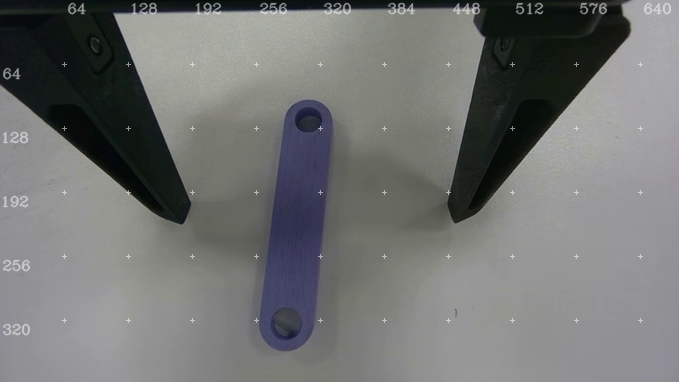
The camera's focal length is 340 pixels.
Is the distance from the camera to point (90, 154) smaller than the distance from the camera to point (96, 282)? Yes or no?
yes
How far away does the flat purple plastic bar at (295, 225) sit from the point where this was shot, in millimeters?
118 mm
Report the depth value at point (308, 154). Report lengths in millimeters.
124 mm
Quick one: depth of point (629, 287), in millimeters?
122 mm
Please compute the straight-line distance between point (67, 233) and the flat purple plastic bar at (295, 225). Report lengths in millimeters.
85 mm
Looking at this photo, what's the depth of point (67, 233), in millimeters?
124 mm
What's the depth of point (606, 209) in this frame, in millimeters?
128 mm
